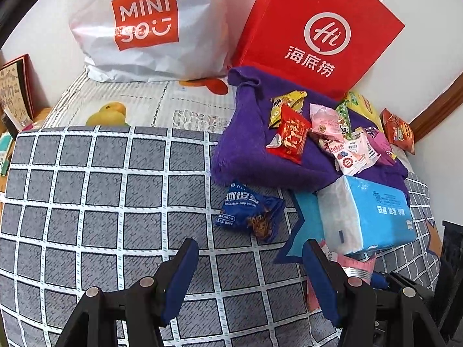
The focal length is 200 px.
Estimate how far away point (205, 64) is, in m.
0.256
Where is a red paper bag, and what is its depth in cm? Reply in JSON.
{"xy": [316, 30], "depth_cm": 22.7}
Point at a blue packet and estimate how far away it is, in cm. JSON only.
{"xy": [246, 209], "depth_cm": 18.5}
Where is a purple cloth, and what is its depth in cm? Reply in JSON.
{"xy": [242, 158], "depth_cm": 19.0}
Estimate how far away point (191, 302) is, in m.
0.142
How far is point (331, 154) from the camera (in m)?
0.258
